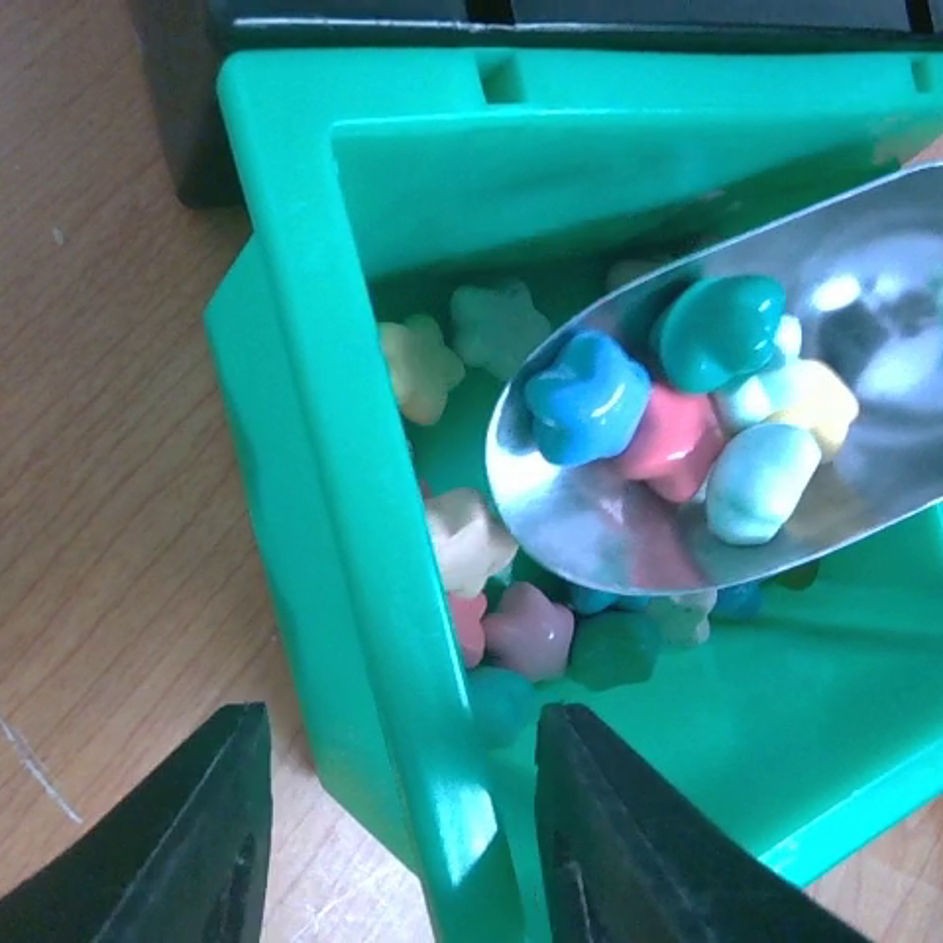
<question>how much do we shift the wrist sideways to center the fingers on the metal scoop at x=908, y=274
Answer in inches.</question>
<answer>right: 3.8 in</answer>
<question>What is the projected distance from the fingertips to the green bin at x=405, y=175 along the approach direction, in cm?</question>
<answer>4.0 cm</answer>
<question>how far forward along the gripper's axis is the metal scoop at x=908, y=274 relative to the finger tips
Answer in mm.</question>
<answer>79 mm</answer>
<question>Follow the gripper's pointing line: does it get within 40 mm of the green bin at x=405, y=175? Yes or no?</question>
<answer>no</answer>
